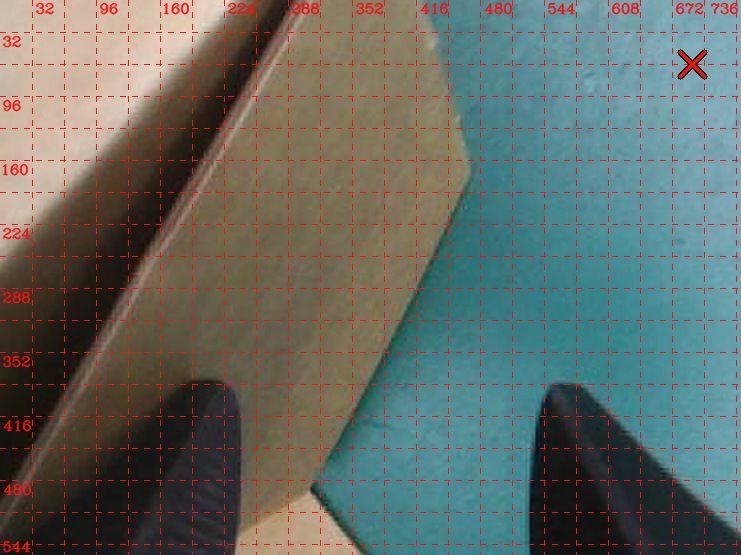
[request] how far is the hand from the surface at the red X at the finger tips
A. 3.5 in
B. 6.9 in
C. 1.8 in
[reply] B. 6.9 in
